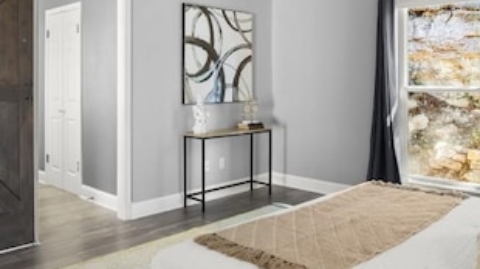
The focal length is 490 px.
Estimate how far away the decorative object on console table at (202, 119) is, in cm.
486.7
